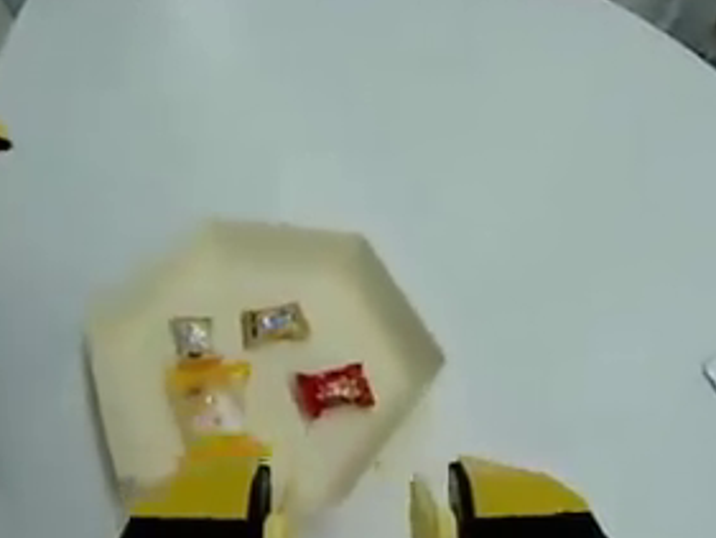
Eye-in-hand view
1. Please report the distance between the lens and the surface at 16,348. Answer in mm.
Approximately 320 millimetres.
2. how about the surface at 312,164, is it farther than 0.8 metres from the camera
Nope.
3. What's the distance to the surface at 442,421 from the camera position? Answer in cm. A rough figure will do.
32 centimetres from the camera.
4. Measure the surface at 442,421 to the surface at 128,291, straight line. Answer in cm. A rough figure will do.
That's roughly 22 centimetres.
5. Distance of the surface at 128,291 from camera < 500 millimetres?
Yep.
